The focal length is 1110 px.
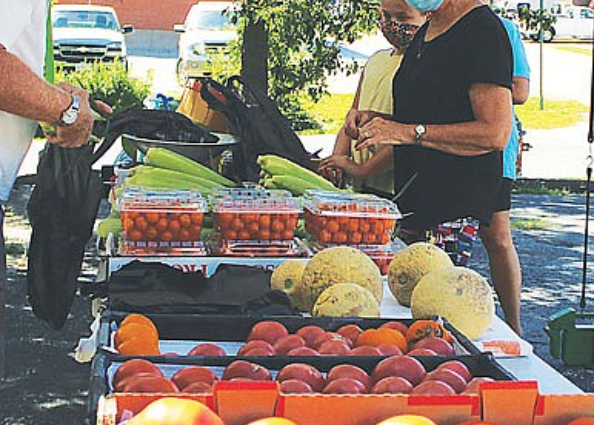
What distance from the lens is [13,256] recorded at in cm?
879

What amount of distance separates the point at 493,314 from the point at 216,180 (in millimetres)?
1751

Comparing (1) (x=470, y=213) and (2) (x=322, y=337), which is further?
(1) (x=470, y=213)

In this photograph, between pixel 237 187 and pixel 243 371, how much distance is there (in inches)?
88.4

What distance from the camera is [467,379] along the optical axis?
7.21 feet

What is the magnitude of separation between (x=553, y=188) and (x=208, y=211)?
1078 cm

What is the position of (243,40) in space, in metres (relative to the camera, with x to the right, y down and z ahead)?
(-0.55, -1.78, 11.45)

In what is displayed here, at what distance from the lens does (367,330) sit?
8.63 feet

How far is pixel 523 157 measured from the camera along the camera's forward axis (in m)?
16.4

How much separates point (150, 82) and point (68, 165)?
15.4 meters

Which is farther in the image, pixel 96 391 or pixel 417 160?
pixel 417 160

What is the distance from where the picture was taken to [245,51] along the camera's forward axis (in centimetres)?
1154

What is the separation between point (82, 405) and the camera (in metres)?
5.35

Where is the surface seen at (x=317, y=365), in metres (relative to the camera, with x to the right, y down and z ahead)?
(0.04, 0.31, 2.26)

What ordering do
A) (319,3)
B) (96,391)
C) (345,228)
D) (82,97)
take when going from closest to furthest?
(96,391), (82,97), (345,228), (319,3)

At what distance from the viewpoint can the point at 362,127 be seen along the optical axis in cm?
407

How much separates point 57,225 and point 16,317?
12.4ft

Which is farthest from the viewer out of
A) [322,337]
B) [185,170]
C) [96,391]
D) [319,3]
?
[319,3]

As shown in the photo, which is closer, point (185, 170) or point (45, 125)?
point (45, 125)

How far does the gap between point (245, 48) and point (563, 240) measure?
3753 millimetres

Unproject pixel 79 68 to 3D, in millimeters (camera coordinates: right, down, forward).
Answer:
(-3539, -2339, 17847)

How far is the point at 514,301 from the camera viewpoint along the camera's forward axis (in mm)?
4707

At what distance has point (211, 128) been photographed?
5542 mm
